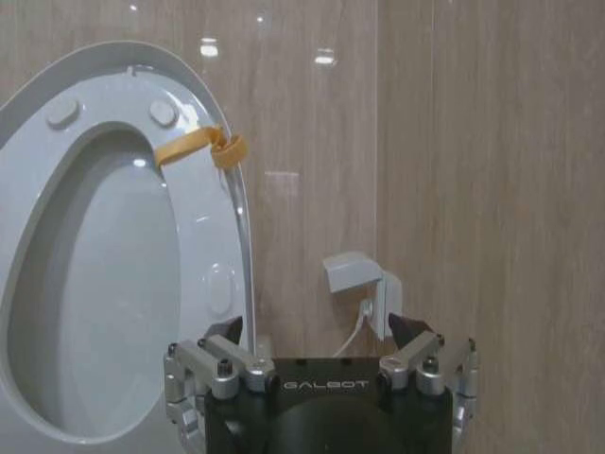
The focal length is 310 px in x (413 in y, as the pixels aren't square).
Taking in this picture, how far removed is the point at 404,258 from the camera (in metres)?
0.630

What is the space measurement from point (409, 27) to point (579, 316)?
481mm

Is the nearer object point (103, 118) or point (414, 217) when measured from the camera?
point (103, 118)

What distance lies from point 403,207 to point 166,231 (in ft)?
1.466

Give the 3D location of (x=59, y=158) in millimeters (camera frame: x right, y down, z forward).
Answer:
(-323, -70, 397)

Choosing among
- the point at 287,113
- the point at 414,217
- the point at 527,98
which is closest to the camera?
the point at 527,98

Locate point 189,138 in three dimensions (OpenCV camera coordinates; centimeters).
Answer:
(-15.6, -9.3, 41.0)

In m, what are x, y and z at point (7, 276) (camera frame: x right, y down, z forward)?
(-0.352, 0.041, 0.358)

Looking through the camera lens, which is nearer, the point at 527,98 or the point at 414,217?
the point at 527,98

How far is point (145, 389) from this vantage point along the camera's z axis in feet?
1.338

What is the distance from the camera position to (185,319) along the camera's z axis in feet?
1.202

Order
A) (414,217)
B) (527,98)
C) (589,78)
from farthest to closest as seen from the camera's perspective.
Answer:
(414,217) → (527,98) → (589,78)

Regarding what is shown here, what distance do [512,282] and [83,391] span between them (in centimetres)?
54.4

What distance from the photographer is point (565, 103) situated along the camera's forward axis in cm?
29.1

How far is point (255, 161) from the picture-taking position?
758 mm

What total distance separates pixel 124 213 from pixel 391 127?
53.8 centimetres

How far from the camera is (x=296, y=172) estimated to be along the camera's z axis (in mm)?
774

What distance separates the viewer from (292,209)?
2.516 feet

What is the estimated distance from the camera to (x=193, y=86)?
1.461 feet

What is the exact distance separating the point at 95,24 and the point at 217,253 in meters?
0.628

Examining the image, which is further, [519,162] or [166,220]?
[166,220]

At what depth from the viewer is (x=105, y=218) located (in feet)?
1.415

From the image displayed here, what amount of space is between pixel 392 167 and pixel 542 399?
444 mm
